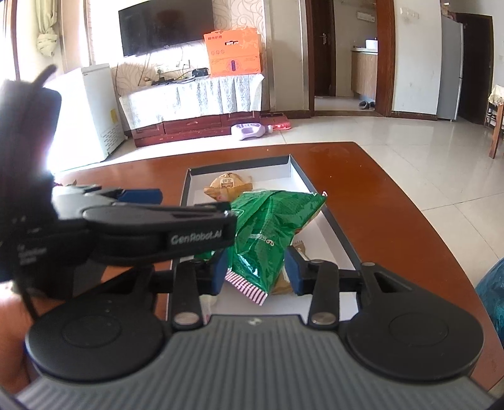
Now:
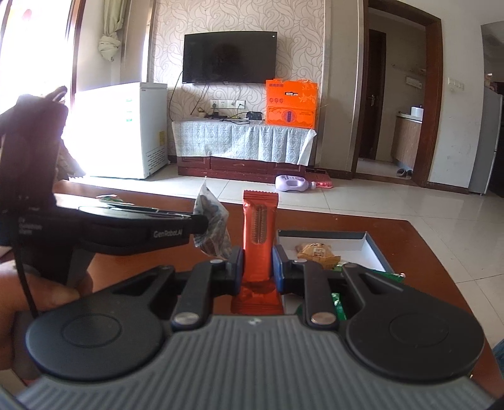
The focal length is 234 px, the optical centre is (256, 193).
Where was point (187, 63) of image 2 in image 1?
[126, 37]
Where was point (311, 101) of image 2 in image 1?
[253, 46]
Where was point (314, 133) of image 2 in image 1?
[262, 77]
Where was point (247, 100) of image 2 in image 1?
[190, 59]
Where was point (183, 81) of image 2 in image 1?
[125, 55]
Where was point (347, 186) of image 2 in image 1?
[306, 125]
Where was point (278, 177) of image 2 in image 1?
[233, 127]
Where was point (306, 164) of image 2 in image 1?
[258, 109]
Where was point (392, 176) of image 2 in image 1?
[354, 110]
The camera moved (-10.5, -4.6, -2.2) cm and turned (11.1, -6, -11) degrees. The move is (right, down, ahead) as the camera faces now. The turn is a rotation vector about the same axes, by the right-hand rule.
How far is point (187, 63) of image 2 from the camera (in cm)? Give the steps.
Same point in image 1: (126, 37)
Lens distortion: too large to triangulate
Depth ≈ 205.4 cm
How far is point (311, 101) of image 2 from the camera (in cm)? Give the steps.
Same point in image 1: (253, 46)
Lens distortion: too large to triangulate
Depth ≈ 172.2 cm
